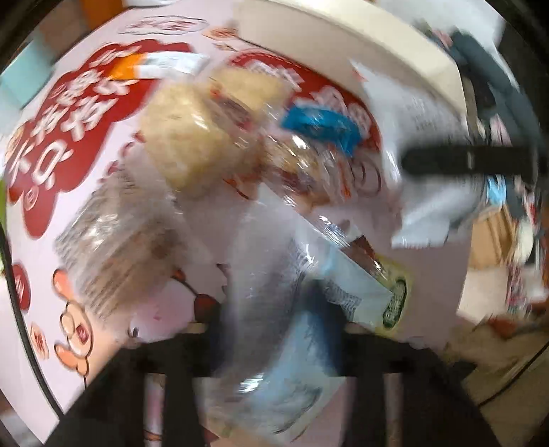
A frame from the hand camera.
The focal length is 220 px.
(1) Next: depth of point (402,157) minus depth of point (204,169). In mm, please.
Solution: -43 millimeters
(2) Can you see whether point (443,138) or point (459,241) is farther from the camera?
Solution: point (459,241)
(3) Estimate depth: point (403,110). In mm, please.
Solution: 87 millimeters
